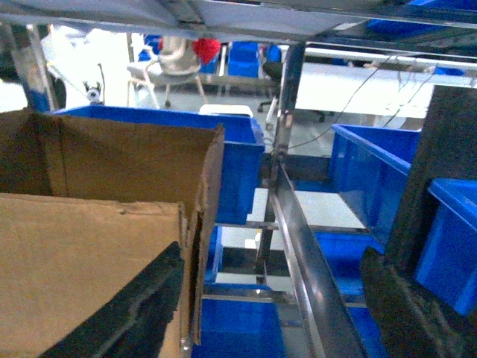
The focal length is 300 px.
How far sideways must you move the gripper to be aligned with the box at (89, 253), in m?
Best guess: 0.122 m to the left.
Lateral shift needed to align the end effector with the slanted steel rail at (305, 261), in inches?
Should be 3.8 in to the right.
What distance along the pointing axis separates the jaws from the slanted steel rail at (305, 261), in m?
That'd be 0.305 m.
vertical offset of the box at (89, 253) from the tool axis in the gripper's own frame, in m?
It's 0.085 m down in the gripper's frame.
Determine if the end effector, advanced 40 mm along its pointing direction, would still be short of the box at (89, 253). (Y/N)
Y
